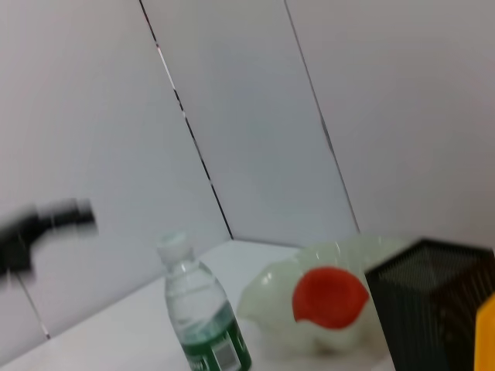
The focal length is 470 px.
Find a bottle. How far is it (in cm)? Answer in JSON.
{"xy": [205, 326], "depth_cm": 44.3}
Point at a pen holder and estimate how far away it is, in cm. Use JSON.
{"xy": [428, 290], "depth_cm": 33.3}
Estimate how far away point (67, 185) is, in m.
0.857
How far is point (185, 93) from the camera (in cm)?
92.1
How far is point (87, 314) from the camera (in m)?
0.880
